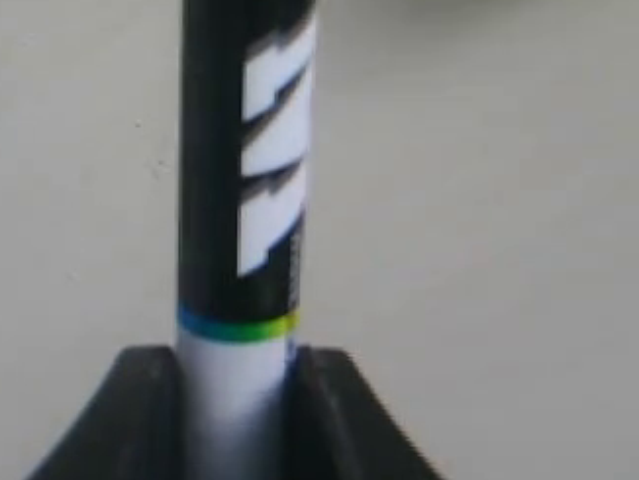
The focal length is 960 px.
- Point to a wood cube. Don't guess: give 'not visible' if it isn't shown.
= not visible
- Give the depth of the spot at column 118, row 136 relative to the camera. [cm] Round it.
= 34
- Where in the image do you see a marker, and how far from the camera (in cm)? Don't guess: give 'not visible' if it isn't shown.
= column 251, row 128, 10 centimetres
